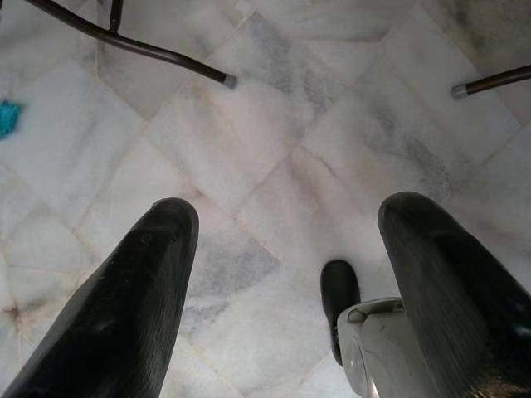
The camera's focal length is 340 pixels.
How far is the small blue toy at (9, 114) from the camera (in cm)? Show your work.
Real span: about 6.8 cm
Edges: (9, 103), (9, 133)
Apparent span = 133 - 103 = 30 px
Distance = focal length * real span / apparent span = 340 * 6.8 / 30 = 77.1 cm
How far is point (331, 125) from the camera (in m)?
0.67
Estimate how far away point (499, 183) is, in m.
0.63
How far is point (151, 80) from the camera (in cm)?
71.8
